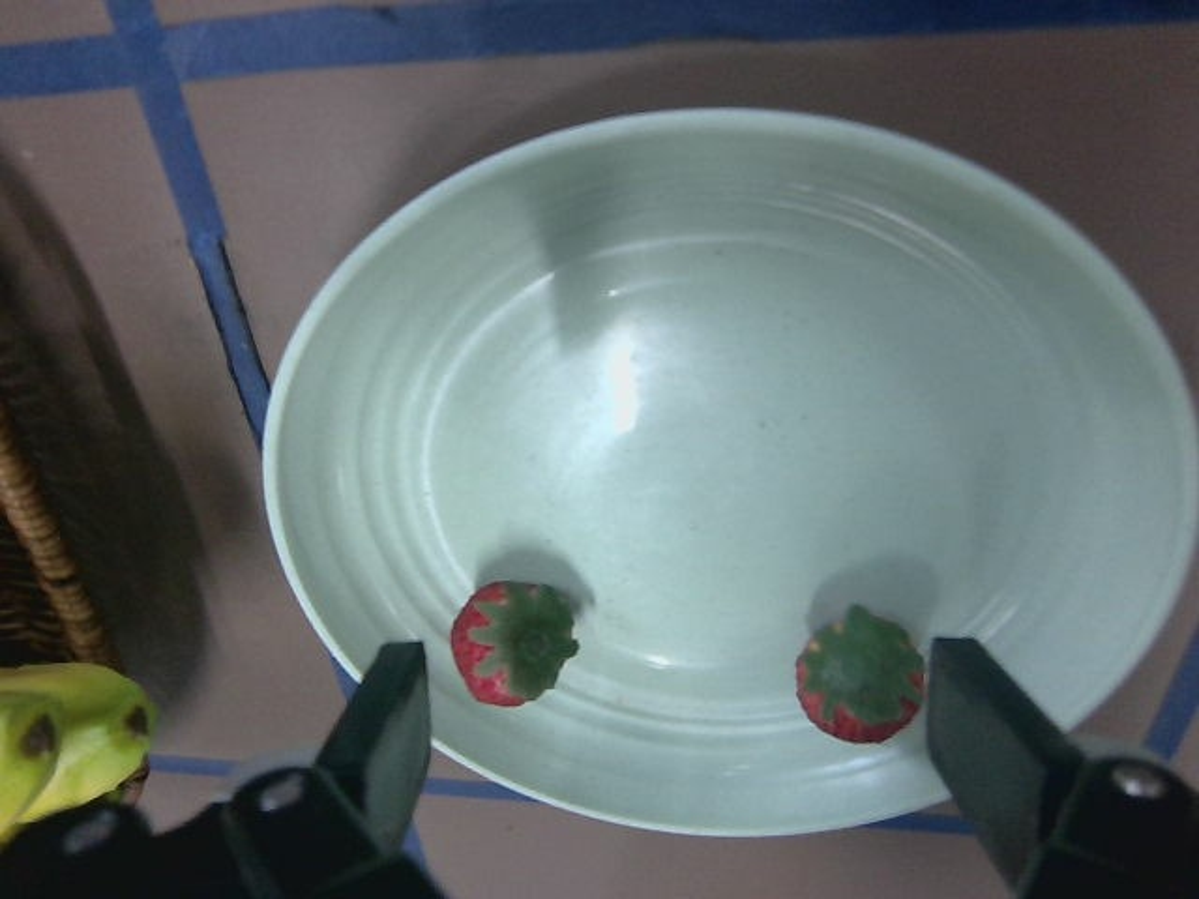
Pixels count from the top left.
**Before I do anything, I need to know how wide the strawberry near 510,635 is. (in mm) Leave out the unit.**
31

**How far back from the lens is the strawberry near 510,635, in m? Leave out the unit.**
0.213

